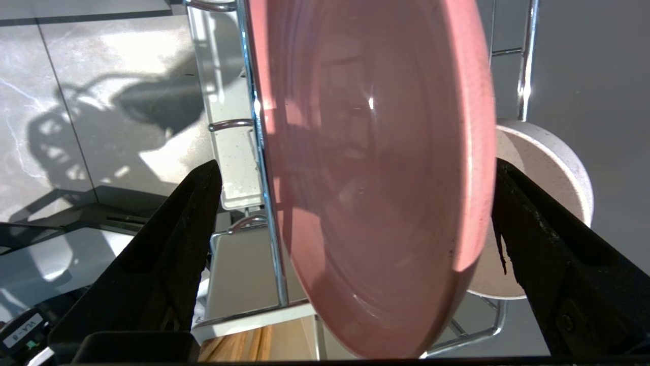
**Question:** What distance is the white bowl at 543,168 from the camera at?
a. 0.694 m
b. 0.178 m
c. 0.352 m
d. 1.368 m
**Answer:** b. 0.178 m

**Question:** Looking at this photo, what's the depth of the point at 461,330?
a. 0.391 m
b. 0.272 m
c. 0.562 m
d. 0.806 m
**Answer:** b. 0.272 m

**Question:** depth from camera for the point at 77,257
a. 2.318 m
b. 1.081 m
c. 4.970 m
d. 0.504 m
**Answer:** d. 0.504 m

